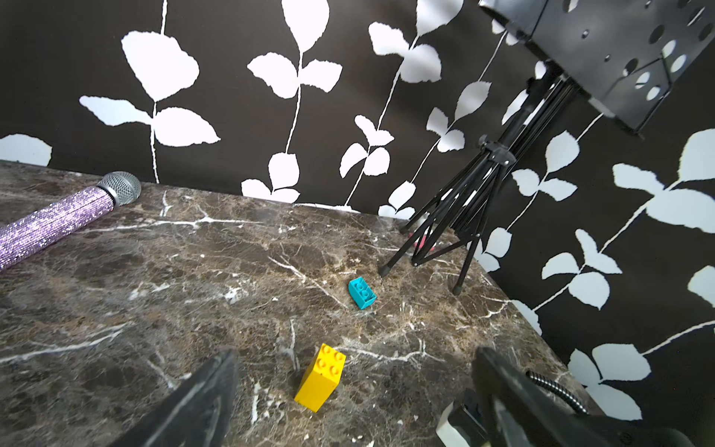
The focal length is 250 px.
the tall yellow lego brick seen at (321,377) real width - 1.5 inches
measured depth of the glittery purple microphone - 12.5 inches
the tall yellow lego brick seen at (321,377) depth - 10.7 inches
the teal brick seen at (361,293) distance from viewpoint - 18.1 inches
